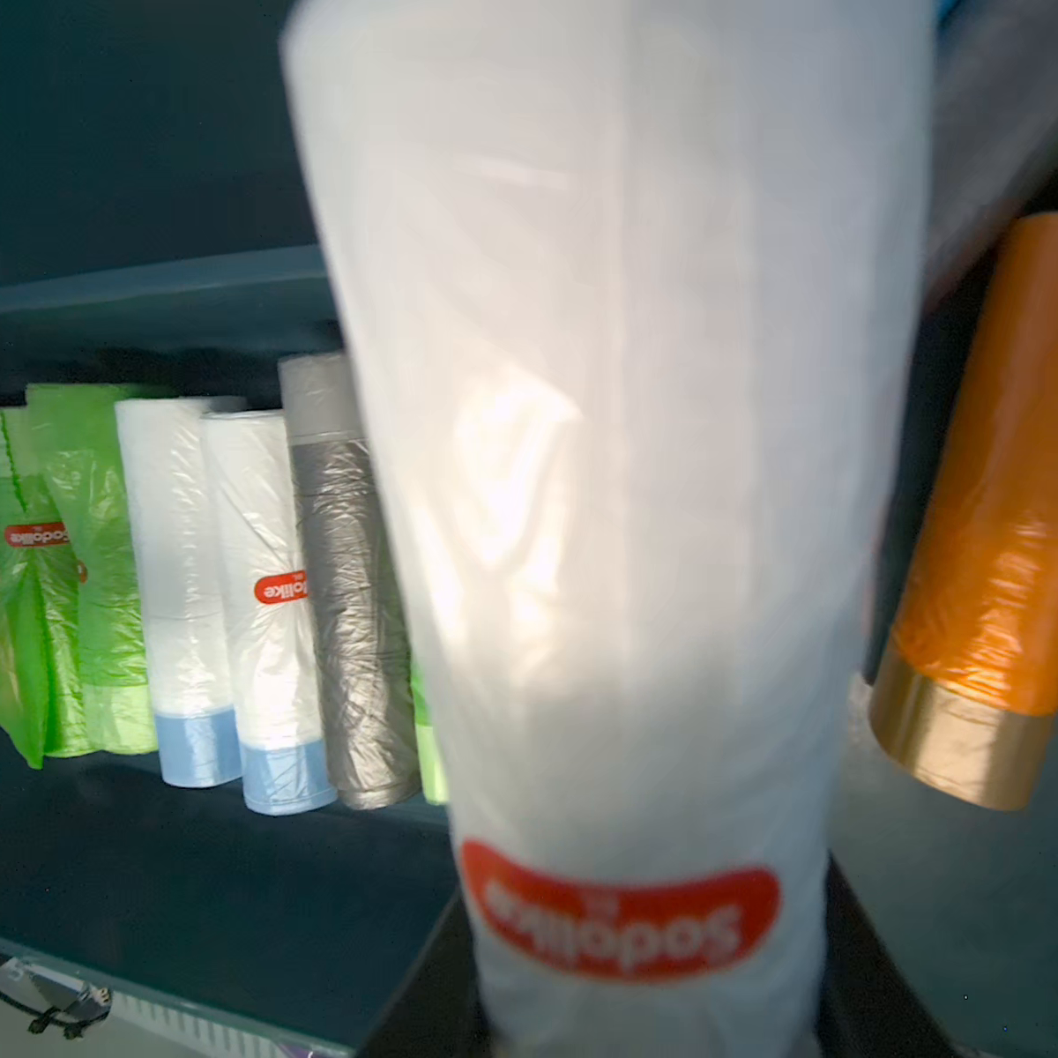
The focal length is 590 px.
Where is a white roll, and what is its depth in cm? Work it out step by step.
Location: (173, 523)
Edges: (179, 398), (179, 786)
Size in pixels = 786 - 398 = 388 px
Real size ~ 14.5 cm
Depth = focal length * real size / size in pixels = 590 * 14.5 / 388 = 22.0 cm
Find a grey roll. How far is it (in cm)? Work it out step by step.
Location: (343, 531)
Edges: (325, 353), (380, 806)
Size in pixels = sqrt((380 - 325)**2 + (806 - 353)**2) = 456 px
Real size ~ 15.4 cm
Depth = focal length * real size / size in pixels = 590 * 15.4 / 456 = 19.9 cm
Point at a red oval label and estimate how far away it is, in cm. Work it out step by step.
Location: (543, 905)
Edges: (473, 903), (767, 932)
Size in pixels = sqrt((767 - 473)**2 + (932 - 903)**2) = 295 px
Real size ~ 2.8 cm
Depth = focal length * real size / size in pixels = 590 * 2.8 / 295 = 5.6 cm
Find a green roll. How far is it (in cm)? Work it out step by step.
Location: (26, 659)
Edges: (7, 408), (39, 766)
Size in pixels = sqrt((39 - 7)**2 + (766 - 408)**2) = 359 px
Real size ~ 14.2 cm
Depth = focal length * real size / size in pixels = 590 * 14.2 / 359 = 23.3 cm
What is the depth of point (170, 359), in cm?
26.2
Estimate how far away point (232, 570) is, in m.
0.219
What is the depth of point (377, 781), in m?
0.219
